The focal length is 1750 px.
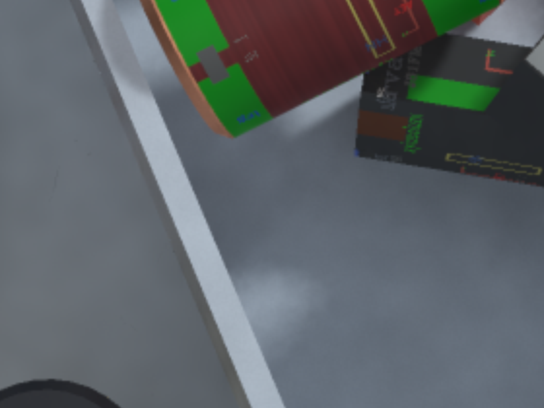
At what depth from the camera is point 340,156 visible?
686 millimetres

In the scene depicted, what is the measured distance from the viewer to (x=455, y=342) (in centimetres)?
66.5

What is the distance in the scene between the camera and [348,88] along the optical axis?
694 mm

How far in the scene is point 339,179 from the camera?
683 millimetres

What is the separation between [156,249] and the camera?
0.680 meters
